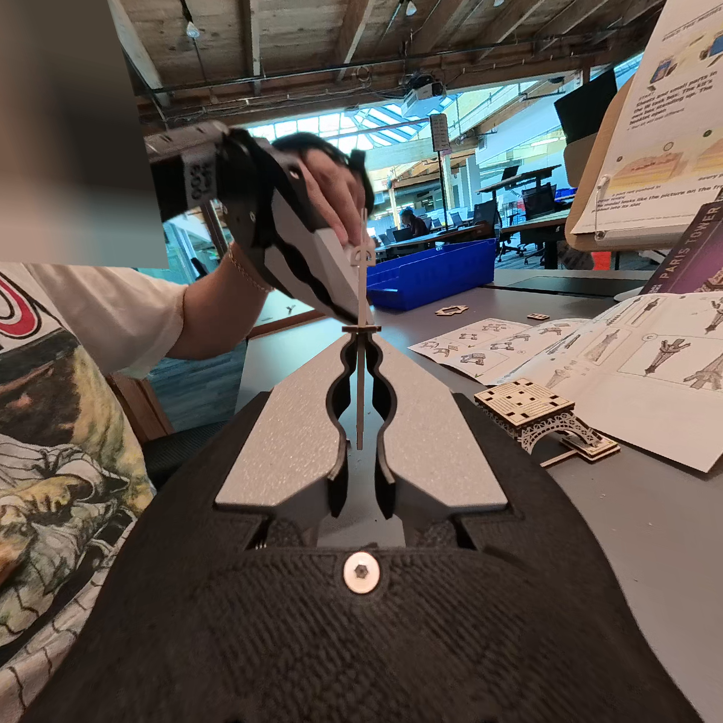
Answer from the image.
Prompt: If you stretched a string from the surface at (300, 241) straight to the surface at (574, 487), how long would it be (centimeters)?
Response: ~22.9 centimetres

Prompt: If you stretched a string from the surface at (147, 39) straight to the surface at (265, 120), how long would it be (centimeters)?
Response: ~149.5 centimetres

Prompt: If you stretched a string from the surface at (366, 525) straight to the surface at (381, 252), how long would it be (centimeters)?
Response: ~472.0 centimetres

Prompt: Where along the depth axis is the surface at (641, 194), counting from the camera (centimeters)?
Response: ~37.0 centimetres

